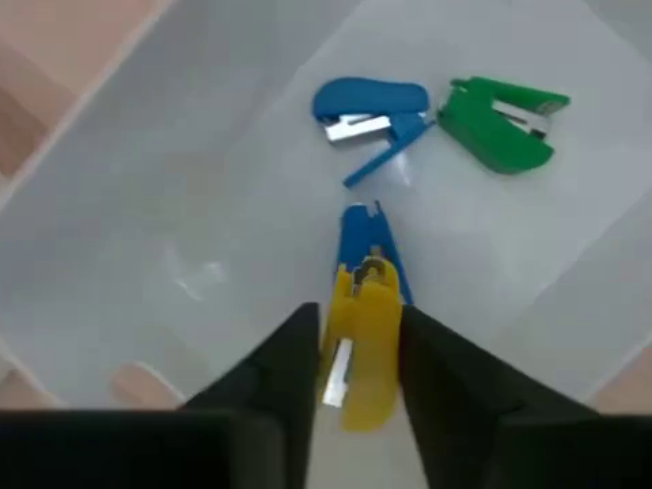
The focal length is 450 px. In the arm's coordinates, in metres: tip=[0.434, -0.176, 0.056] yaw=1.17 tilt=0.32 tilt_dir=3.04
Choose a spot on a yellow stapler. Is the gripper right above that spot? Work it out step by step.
Yellow stapler: pixel (360, 345)
Spot straight below the gripper: (361, 324)
Offset right in the picture ≈ 0.000 m
Offset up in the picture ≈ -0.002 m
Picture right, in the arm's axes = (cos(yaw), sin(yaw)) = (cos(1.17), sin(1.17)) = (0.390, 0.921)
Picture up, in the arm's axes = (-sin(yaw), cos(yaw)) = (-0.921, 0.390)
Move = offset right × picture right + offset up × picture up = 0.000 × (0.390, 0.921) + (-0.002) × (-0.921, 0.390) = (0.002, -0.001) m
Goal = tip + move = (0.434, -0.176) + (0.002, -0.001) = (0.436, -0.177) m
Distance to move = √(0.002² + (-0.001)²) = 0.002 m
Lined up (within 0.02 m)? 0.002 < 0.02, so yes
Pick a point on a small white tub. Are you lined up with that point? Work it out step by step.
Small white tub: pixel (87, 231)
Spot straight below the gripper: (361, 324)
Offset right in the picture ≈ -0.079 m
Offset up in the picture ≈ 0.022 m
Picture right, in the arm's axes = (cos(yaw), sin(yaw)) = (cos(1.17), sin(1.17)) = (0.390, 0.921)
Picture up, in the arm's axes = (-sin(yaw), cos(yaw)) = (-0.921, 0.390)
Move = offset right × picture right + offset up × picture up = -0.079 × (0.390, 0.921) + 0.022 × (-0.921, 0.390) = (-0.051, -0.064) m
Goal = tip + move = (0.434, -0.176) + (-0.051, -0.064) = (0.383, -0.240) m
Distance to move = √((-0.051)² + (-0.064)²) = 0.082 m
Lined up (within 0.02 m)? 0.082 ≥ 0.02, so no
